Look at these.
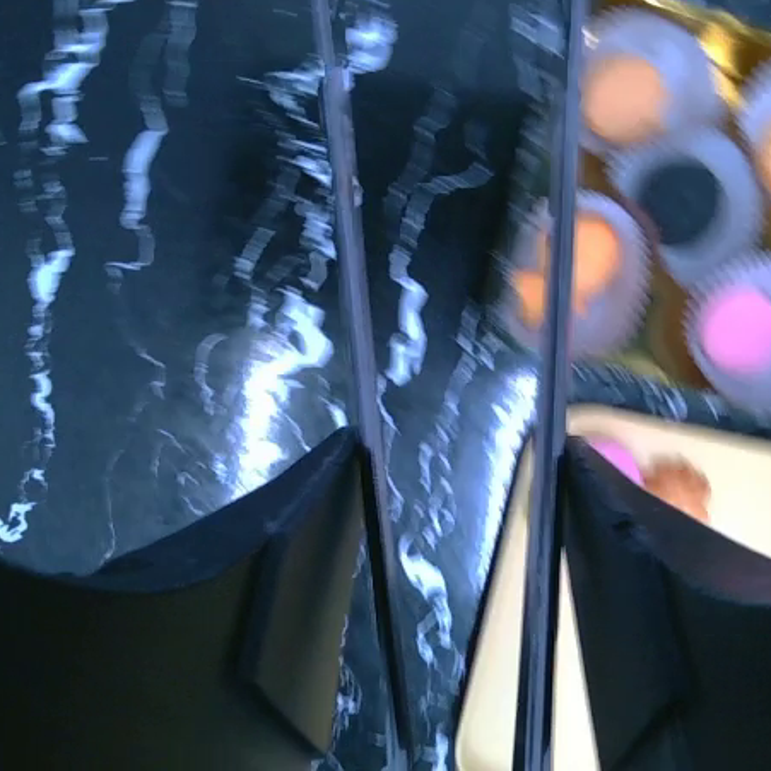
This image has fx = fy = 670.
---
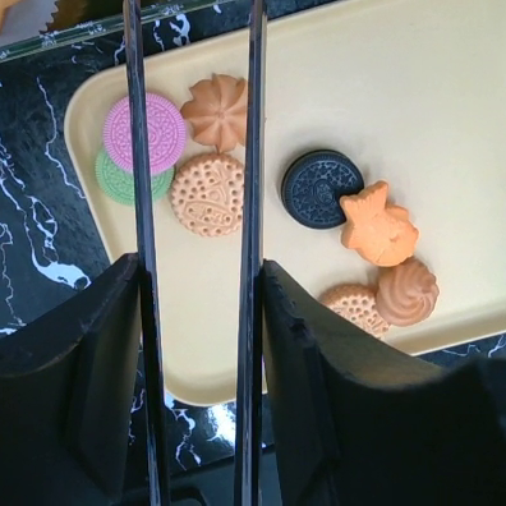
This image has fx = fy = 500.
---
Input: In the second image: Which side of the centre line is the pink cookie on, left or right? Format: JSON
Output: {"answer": "left"}
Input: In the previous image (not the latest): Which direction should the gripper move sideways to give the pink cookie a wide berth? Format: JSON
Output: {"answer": "left"}
